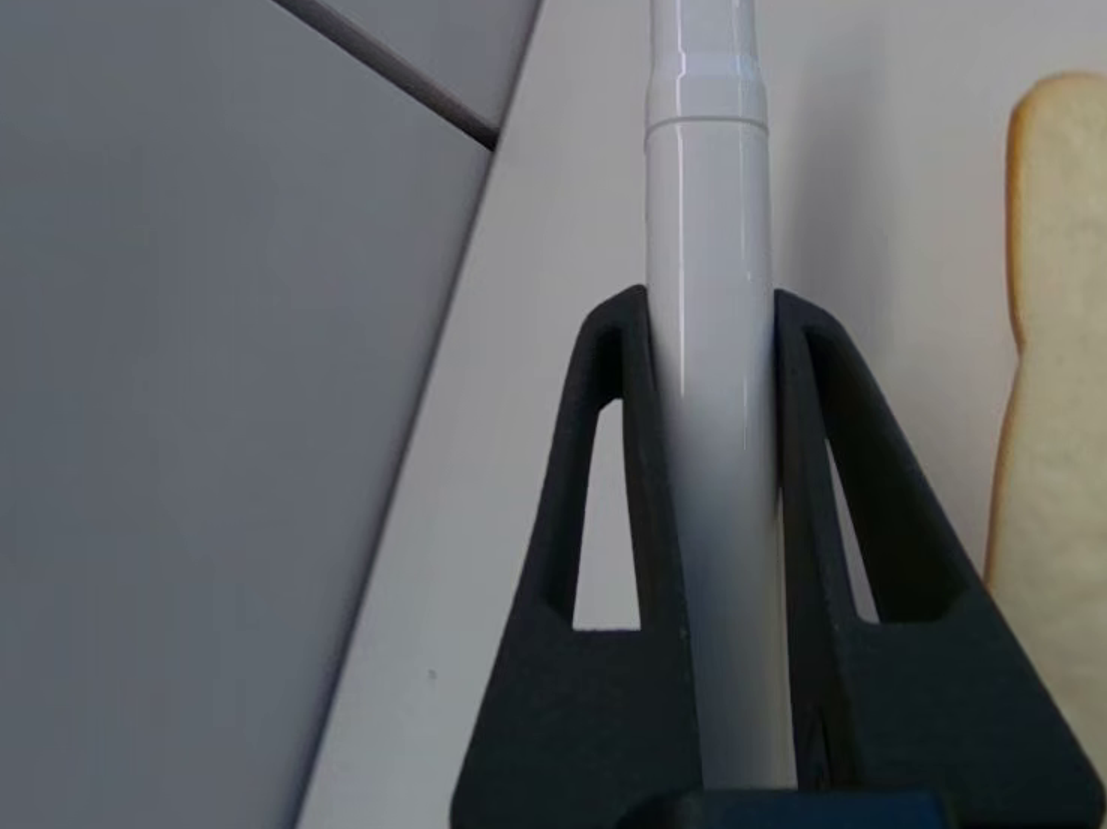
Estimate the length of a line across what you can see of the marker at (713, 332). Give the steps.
Physical span ≈ 1.5 cm
Edges: (652, 335), (771, 330)
Apparent span = √((771 - 652)² + (335 - 330)²) = 119 px
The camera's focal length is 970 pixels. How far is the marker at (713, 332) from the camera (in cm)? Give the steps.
Distance = focal length × physical span / apparent span = 970 × 1.5 / 119 = 12.2 cm
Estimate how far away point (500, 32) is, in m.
0.223
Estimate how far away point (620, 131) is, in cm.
21.0
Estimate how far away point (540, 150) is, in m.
0.222
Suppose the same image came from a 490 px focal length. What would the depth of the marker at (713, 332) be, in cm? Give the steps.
Distance = focal length × physical span / apparent span = 490 × 1.5 / 119 = 6.2 cm
